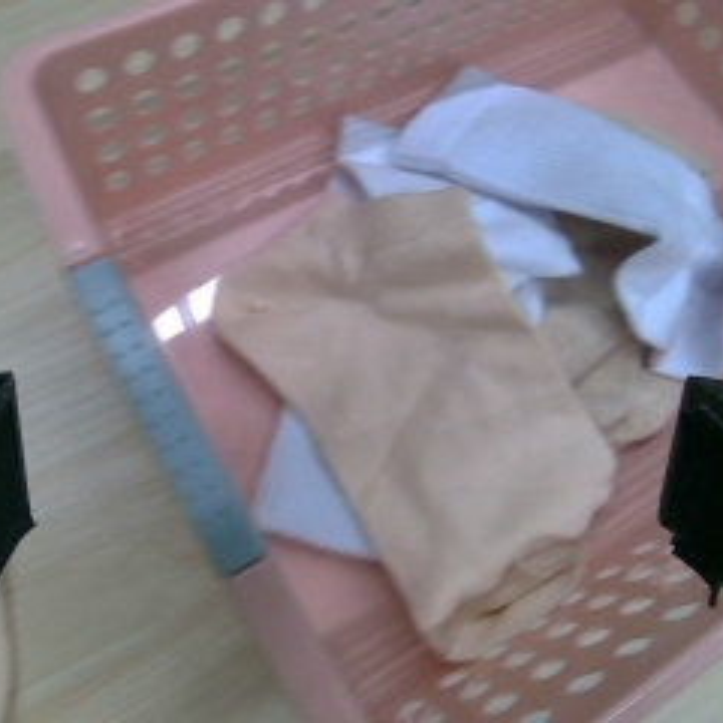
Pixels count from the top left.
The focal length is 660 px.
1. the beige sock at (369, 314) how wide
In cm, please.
roughly 7.5 centimetres
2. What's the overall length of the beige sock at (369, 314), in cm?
roughly 14.7 centimetres
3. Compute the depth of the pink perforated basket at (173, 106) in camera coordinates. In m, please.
roughly 0.214 metres
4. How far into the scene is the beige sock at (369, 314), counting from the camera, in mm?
roughly 216 millimetres
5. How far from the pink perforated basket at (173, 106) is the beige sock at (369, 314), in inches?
roughly 3.7 inches
